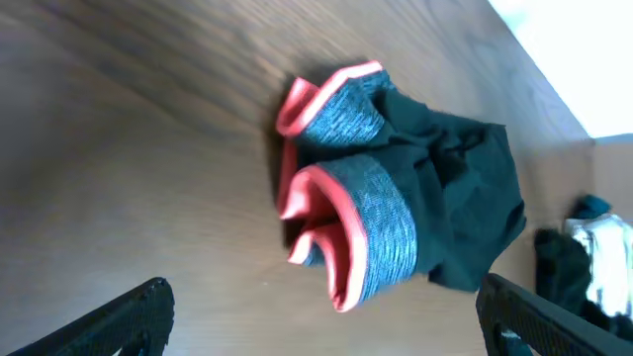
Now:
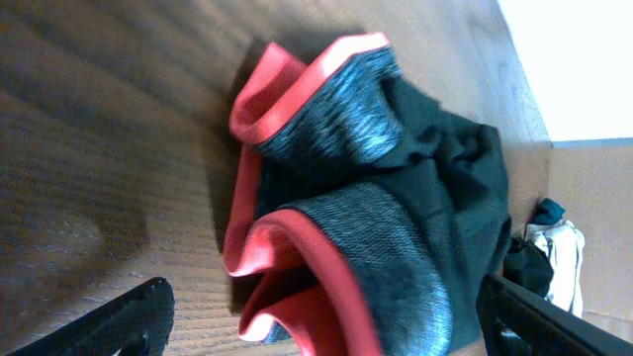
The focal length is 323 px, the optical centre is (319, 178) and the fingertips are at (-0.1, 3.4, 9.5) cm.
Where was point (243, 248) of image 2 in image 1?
[287, 197]
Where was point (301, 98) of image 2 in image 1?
[315, 107]
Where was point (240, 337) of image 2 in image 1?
[289, 260]
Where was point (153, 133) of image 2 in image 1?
[233, 136]
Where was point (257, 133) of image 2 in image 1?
[292, 130]
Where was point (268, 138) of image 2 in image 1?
[299, 132]
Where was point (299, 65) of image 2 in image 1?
[316, 89]
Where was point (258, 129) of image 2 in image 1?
[293, 128]
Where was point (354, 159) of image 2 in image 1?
[355, 142]
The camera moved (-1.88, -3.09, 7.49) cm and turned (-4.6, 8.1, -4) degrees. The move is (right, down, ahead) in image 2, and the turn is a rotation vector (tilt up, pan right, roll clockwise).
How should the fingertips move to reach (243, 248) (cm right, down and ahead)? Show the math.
In image 1: (287, 197)
Lens distortion: small
With the camera's turn undone = (287, 197) rotated by (4.6, -8.1, 4) degrees = (240, 167)
Disparity in y = 167 − 248 = -81 px
Pixels from centre = 167 − 178 = -11 px
Depth = (focal length × move down − pixels from centre × move ahead) ÷ disparity = (323 × (-3.09) − (-11) × 7.49) ÷ (-81) = (-998.07 − (-82.39)) ÷ (-81) = -915.68 ÷ (-81) = 11.3 cm
Right of the camera = (x − centre x) × depth ÷ focal length = (243 − 319) × 11.3 ÷ 323 = -2.7 cm
Down from the camera = (y − centre y) × depth ÷ focal length = (248 − 178) × 11.3 ÷ 323 = 2.4 cm
From the fingertips = (right, down, depth) − fingertips = (-2.7, 2.4, 11.3) − (-0.1, 3.4, 9.5) = (-2.6, -1.0, 1.8) cm
Between the fingers? no
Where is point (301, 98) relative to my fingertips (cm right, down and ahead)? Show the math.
In image 1: (315, 107)
Lens distortion: small, but the shift is too small to rely on once the turn is undone
Estimated depth ≈ 11.9 cm
Right of the camera = (x − centre x) × depth ÷ focal length = (301 − 319) × 11.9 ÷ 323 = -0.7 cm
Down from the camera = (y − centre y) × depth ÷ focal length = (98 − 178) × 11.9 ÷ 323 = -2.9 cm
From the fingertips = (right, down, depth) − fingertips = (-0.7, -2.9, 11.9) − (-0.1, 3.4, 9.5) = (-0.6, -6.3, 2.4) cm
Between the fingers? no
